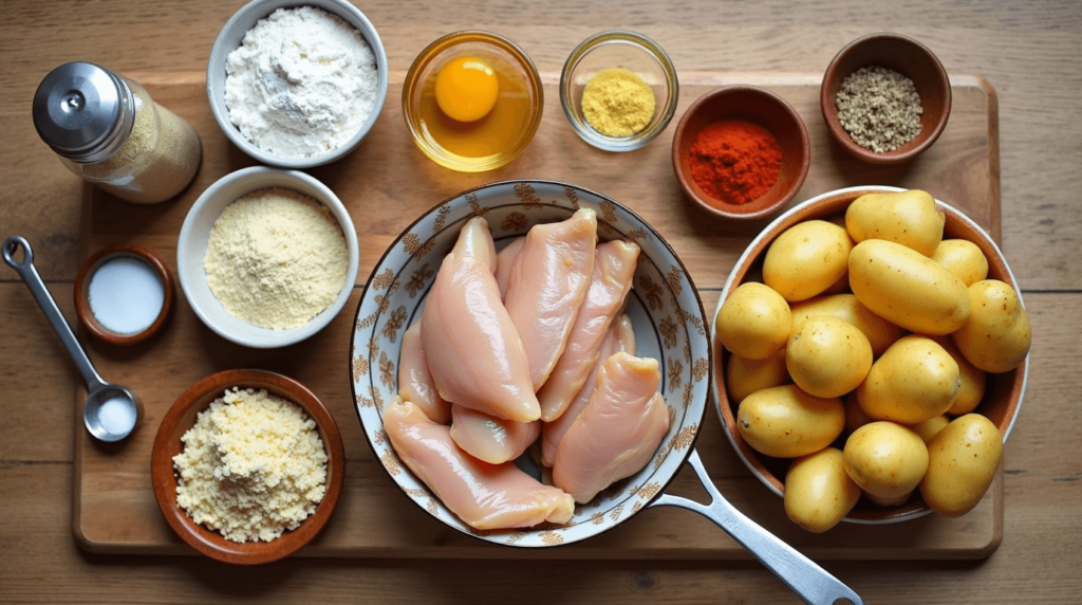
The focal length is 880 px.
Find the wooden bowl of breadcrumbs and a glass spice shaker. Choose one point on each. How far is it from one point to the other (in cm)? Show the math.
Wooden bowl of breadcrumbs: at (248, 465), depth: about 56.4 cm
Glass spice shaker: at (116, 133), depth: about 53.7 cm
Offset across the image: about 22.0 cm
Depth offset = 56.4 - 53.7 = 2.7 cm
Total distance = sqrt(offset across the image^2 + depth offset^2) = sqrt(22.0^2 + 2.7^2) = 22.2 cm
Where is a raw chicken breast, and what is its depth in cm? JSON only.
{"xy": [476, 334], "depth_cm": 52.3}
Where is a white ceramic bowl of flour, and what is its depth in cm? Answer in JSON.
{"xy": [200, 241], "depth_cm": 59.8}
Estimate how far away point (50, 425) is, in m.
0.629
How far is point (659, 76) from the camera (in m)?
0.622
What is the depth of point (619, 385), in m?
0.530
